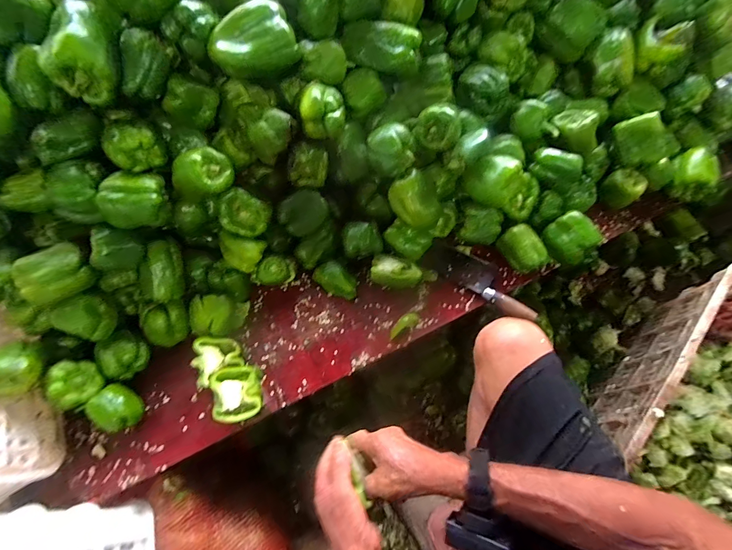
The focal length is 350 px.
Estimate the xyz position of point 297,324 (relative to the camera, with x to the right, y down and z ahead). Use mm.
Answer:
(-119, 86, 601)

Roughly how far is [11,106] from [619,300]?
45.96 inches

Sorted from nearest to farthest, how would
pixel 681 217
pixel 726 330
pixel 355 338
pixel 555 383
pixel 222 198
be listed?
1. pixel 555 383
2. pixel 222 198
3. pixel 355 338
4. pixel 726 330
5. pixel 681 217

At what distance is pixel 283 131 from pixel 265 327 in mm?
320

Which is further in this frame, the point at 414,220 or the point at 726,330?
the point at 726,330

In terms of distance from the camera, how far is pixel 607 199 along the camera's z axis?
670 millimetres

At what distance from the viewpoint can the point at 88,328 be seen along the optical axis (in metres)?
0.50

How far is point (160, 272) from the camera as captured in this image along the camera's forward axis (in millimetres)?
538

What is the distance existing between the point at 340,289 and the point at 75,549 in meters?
0.47

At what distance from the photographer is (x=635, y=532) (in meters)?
0.32

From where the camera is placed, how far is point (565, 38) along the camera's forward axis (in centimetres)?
65.5

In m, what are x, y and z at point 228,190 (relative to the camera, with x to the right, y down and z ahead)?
(-0.207, -0.128, 0.524)

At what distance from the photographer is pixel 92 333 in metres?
0.51

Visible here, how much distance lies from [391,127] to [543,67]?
0.39 metres

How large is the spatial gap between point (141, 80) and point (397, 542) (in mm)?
891

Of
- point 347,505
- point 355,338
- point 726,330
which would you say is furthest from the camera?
point 726,330

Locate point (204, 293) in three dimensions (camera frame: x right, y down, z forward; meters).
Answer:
(-0.274, 0.032, 0.590)

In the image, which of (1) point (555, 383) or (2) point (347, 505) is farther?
(1) point (555, 383)

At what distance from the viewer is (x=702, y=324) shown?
0.57m

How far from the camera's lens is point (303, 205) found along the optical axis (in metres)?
0.58

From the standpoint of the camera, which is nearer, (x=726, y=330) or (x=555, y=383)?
(x=555, y=383)

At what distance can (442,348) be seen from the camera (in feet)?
2.55

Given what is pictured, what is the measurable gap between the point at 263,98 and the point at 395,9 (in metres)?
0.26
